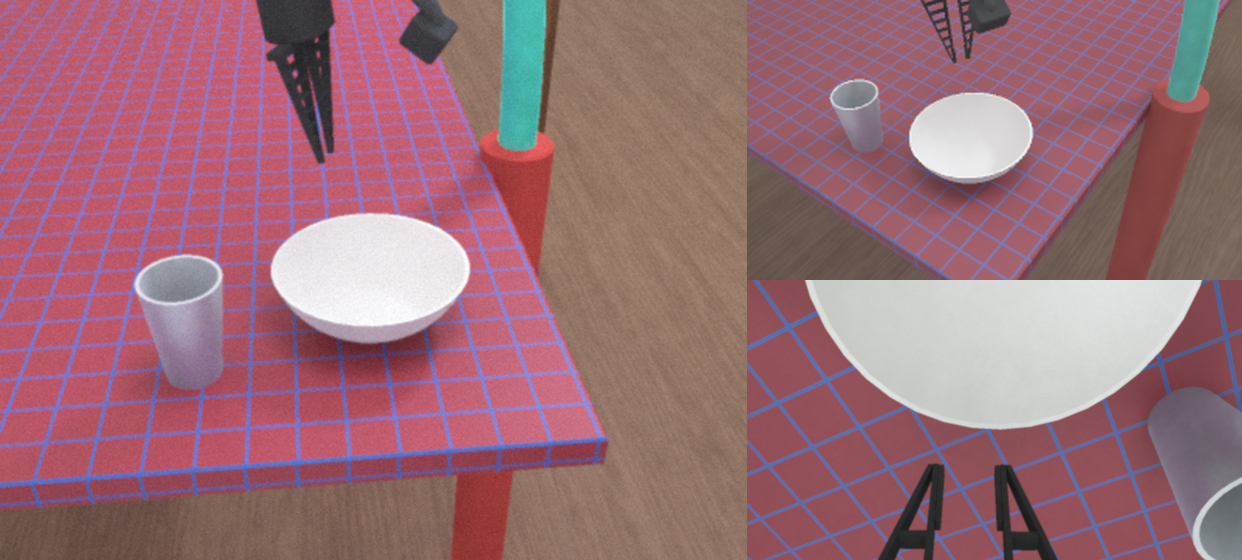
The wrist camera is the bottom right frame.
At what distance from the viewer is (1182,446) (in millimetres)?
247

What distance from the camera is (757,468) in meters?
0.308

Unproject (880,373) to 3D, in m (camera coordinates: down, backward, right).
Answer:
(-0.024, -0.220, -0.058)

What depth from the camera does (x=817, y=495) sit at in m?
0.324

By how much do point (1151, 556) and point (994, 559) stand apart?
5.06 inches

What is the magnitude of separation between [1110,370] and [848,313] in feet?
0.445

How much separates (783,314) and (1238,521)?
287 millimetres

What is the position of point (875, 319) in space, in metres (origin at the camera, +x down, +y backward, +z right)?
(-0.052, -0.225, -0.062)

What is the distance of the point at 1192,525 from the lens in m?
0.221

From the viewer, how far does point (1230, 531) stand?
0.252 m

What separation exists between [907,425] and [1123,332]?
5.87 inches

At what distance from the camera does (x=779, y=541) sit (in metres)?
0.347

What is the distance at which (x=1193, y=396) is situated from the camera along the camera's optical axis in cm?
27.5

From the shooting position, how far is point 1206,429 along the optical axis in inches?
9.51

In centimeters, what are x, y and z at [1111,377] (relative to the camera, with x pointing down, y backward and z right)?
(-2.2, -22.7, 5.9)

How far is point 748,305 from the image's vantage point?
24.7 cm
